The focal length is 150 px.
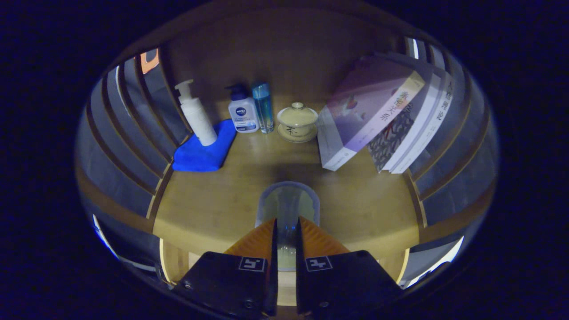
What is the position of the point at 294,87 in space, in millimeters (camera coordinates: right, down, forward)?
(13, -190, 267)

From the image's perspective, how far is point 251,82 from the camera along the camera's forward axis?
253 millimetres

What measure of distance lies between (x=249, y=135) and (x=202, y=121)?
0.399 feet

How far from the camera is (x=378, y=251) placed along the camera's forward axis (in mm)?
162

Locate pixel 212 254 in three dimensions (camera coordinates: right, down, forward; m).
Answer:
(-0.044, 0.058, 0.060)

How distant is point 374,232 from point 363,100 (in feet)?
0.790

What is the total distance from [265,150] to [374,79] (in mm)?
261

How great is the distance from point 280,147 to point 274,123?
0.085m

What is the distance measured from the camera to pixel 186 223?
19.8cm

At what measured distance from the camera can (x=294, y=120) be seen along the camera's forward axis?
26.8cm

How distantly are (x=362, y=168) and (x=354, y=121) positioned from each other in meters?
0.118

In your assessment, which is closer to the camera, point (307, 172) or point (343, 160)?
point (343, 160)

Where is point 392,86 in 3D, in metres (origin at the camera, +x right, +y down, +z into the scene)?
(0.133, -0.117, 0.121)

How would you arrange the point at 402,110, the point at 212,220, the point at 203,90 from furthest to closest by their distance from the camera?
the point at 203,90
the point at 212,220
the point at 402,110

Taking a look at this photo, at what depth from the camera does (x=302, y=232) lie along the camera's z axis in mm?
102

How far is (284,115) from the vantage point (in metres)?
0.278

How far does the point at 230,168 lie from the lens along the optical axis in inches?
10.84

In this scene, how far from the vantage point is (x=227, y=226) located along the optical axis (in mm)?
203

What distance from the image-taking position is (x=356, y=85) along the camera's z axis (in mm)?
197

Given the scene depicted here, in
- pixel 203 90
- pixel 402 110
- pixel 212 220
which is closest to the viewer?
pixel 402 110

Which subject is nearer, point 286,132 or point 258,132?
point 286,132

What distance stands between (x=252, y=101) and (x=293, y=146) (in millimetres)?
141

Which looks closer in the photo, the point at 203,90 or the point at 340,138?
the point at 340,138
